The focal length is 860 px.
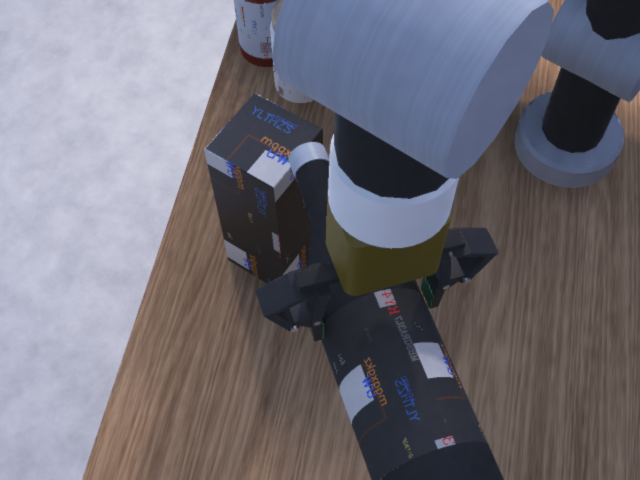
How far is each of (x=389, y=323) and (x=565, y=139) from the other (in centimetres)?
41.8

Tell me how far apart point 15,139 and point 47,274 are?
34.6 cm

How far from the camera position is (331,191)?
450 millimetres

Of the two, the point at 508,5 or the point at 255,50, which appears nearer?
the point at 508,5

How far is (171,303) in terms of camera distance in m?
0.84

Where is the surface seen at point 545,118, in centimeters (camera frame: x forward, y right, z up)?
(88.8, 23.4, 12.6)

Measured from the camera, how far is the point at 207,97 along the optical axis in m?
1.88

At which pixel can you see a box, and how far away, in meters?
(261, 188), 0.692 meters

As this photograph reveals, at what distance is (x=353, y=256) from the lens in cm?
46.8

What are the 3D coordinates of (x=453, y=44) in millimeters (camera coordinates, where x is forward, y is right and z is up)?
(328, 51, 75)

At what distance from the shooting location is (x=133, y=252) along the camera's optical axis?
1.69 meters

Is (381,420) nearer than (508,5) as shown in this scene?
No

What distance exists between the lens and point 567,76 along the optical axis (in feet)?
2.67

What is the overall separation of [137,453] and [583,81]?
0.53 metres

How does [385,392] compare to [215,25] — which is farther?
[215,25]

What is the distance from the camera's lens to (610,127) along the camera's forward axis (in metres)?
0.90

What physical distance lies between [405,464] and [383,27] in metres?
0.27

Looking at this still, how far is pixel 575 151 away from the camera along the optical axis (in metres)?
0.88
